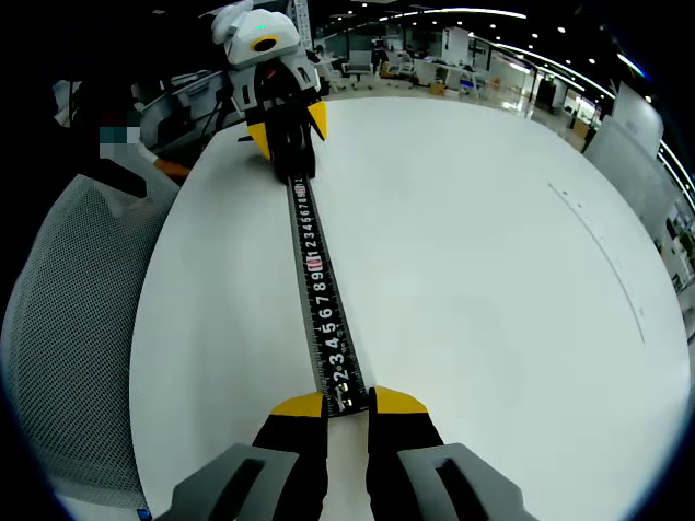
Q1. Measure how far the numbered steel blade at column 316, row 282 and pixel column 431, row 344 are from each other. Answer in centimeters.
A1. 8.8 centimeters

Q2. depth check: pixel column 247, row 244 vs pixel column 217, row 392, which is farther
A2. pixel column 247, row 244

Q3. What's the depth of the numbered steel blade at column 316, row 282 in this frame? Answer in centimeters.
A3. 16.0 centimeters

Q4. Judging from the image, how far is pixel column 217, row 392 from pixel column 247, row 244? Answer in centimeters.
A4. 12.9 centimeters

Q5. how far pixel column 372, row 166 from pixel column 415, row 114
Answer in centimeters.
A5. 26.2 centimeters

